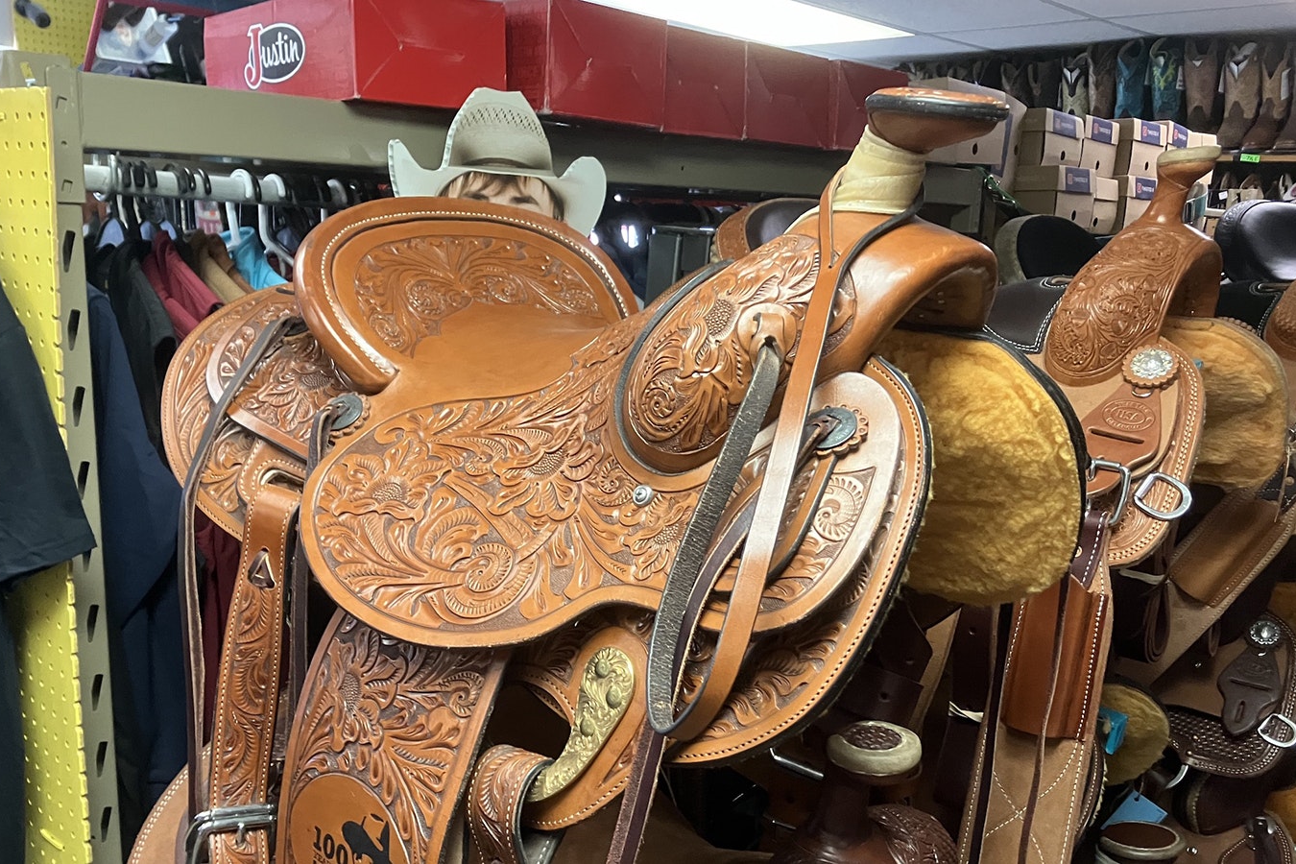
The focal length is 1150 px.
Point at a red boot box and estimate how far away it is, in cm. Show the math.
Location: (705, 84)
Edges: (697, 31), (712, 137)
Size in the image = √((712 − 697)² + (137 − 31)²) = 107 px
Actual size ≈ 14.9 cm
Distance = focal length × actual size ÷ size in the image = 1150 × 14.9 ÷ 107 = 160.1 cm
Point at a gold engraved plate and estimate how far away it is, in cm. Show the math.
Location: (589, 720)
Edges: (543, 800), (625, 652)
Size in the image = √((625 − 543)² + (800 − 652)²) = 169 px
Actual size ≈ 11.8 cm
Distance = focal length × actual size ÷ size in the image = 1150 × 11.8 ÷ 169 = 80.3 cm
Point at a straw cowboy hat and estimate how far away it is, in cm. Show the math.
Location: (502, 153)
Edges: (395, 138), (604, 177)
Size in the image = √((604 − 395)² + (177 − 138)²) = 213 px
Actual size ≈ 25.3 cm
Distance = focal length × actual size ÷ size in the image = 1150 × 25.3 ÷ 213 = 136.6 cm
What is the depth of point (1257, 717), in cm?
140.3
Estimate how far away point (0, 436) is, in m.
1.153
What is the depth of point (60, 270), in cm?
115.5
